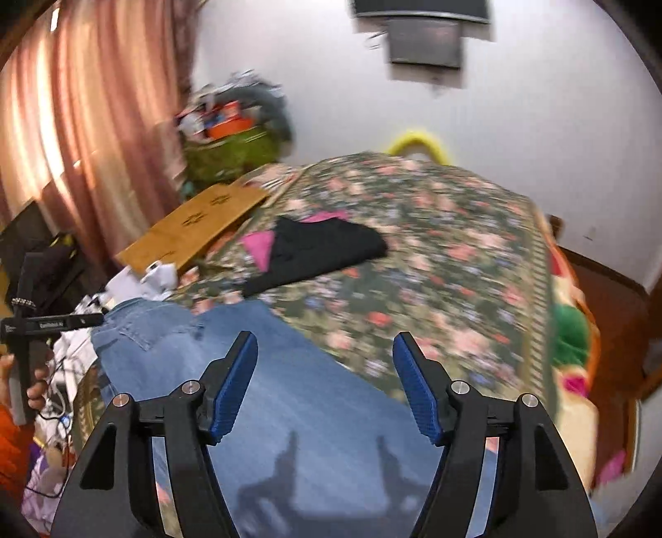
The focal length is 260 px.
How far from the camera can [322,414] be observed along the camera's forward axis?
21.6 centimetres

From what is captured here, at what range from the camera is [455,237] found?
52.3 cm

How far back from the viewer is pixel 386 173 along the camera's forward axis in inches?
27.85

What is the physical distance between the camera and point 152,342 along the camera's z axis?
11.56 inches

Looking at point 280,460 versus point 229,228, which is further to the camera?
point 229,228

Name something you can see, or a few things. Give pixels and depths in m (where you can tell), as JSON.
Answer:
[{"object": "jeans", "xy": [289, 392], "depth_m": 0.236}, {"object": "bedspread", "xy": [435, 248], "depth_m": 0.494}, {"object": "pink cloth", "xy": [259, 248], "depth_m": 0.579}, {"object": "black garment", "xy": [323, 248], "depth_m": 0.477}, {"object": "dark screen", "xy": [421, 32]}, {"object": "pink curtain", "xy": [62, 145]}]

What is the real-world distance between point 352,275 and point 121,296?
766 millimetres

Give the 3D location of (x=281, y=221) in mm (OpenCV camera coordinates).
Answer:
(-97, -125, 585)

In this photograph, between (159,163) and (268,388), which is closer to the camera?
(268,388)

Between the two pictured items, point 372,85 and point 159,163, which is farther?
point 159,163

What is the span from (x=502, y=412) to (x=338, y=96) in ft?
5.517

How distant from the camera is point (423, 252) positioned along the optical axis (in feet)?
1.547

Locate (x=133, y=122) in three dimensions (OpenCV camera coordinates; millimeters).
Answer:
(-1243, -997, 1086)

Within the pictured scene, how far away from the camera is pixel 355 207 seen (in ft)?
2.225

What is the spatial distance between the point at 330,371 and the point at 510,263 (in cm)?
41.7

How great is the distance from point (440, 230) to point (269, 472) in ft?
1.855

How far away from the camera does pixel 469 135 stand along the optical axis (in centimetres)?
108.7

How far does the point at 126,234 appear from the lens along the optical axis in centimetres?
127.3
